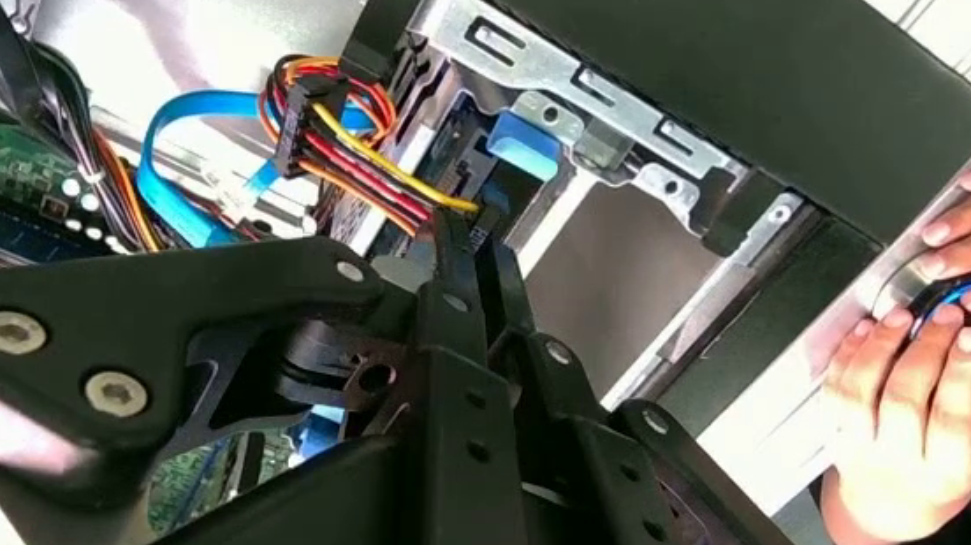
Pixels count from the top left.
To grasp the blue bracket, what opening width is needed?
0.010 metres
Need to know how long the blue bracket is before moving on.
0.016 metres
